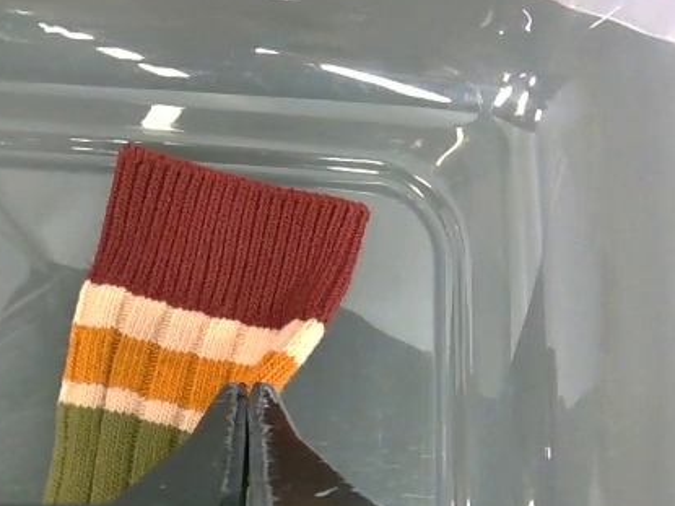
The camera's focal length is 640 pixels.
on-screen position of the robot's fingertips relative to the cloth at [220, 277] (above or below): below
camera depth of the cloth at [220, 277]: 16.7 centimetres
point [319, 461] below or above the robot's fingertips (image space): below
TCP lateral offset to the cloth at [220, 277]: 0.7 centimetres left
